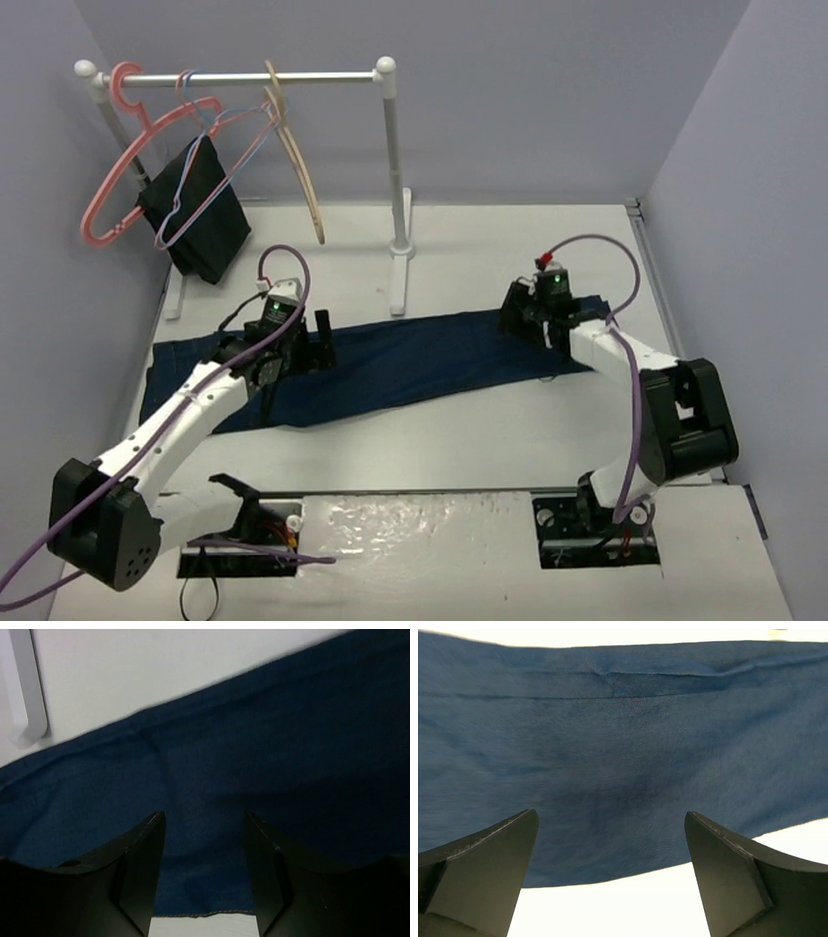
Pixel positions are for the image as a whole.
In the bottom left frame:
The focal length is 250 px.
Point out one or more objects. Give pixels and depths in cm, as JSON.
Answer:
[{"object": "trousers", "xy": [256, 745], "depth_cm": 17.1}]

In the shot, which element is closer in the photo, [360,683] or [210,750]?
[360,683]

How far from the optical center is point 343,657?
142 mm

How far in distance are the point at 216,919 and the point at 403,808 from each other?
0.548ft

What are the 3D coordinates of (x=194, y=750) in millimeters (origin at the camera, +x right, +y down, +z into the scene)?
(-6, -24, 191)

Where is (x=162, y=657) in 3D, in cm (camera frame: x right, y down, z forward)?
(-3.1, -9.6, 19.3)

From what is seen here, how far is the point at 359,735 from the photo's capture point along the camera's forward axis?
0.15 metres

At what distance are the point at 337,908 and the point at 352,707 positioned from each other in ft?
0.43

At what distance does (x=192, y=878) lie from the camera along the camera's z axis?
0.21 meters

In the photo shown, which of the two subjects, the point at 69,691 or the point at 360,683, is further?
the point at 69,691

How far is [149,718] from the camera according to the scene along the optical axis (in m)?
0.20

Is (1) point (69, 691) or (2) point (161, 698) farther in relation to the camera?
(1) point (69, 691)

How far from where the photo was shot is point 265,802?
177mm

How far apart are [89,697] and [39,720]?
0.07m

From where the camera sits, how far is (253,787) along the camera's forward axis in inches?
6.99

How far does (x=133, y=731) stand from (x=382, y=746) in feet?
0.57

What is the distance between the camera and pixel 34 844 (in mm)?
302

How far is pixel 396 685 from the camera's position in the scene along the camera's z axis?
134 mm
